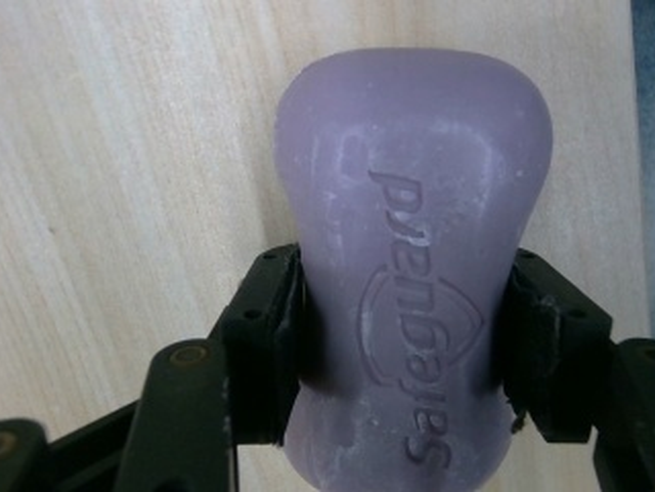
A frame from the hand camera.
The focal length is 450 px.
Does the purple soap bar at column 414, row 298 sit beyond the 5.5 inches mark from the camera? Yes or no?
No
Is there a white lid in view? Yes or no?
No
